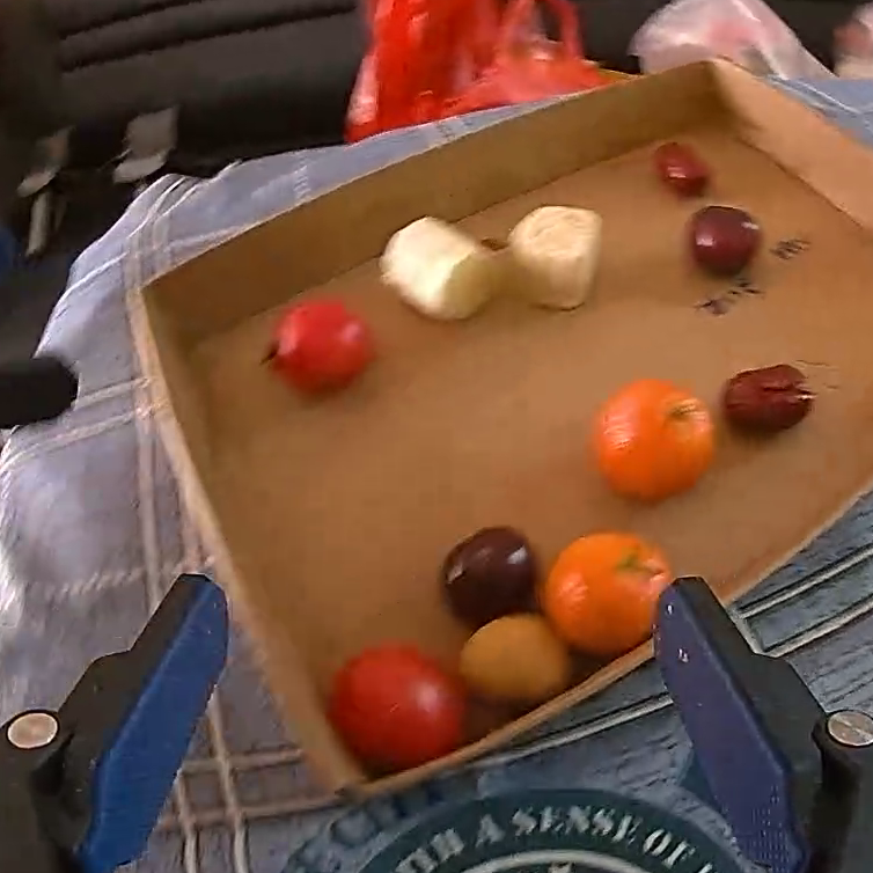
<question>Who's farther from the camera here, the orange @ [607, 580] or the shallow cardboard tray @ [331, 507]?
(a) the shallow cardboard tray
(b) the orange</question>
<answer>(a)</answer>
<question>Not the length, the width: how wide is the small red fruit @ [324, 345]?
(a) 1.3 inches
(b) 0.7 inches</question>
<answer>(a)</answer>
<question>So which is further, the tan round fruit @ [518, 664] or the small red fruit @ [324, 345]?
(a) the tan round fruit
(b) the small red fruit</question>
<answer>(b)</answer>
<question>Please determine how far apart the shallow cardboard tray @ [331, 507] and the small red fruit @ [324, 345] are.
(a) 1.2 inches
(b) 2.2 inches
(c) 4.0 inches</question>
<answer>(b)</answer>
